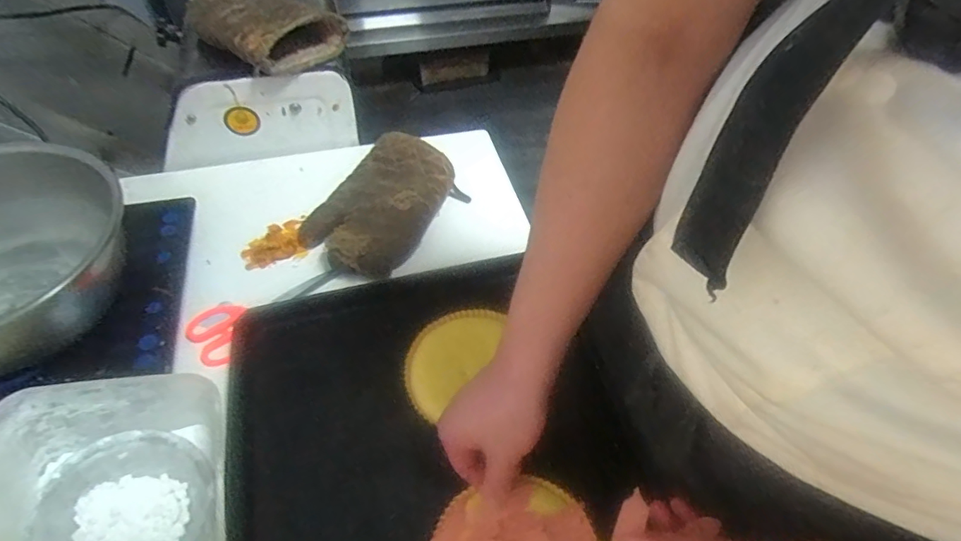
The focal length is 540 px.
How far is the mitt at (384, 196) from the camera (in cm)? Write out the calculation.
Endpoints: (440, 151), (330, 269)
Actual size ~ 22.2 cm
Size in pixels = sqrt((440 - 330)**2 + (269 - 151)**2) = 161 px
Depth = focal length * actual size / size in pixels = 540 * 22.2 / 161 = 74.5 cm
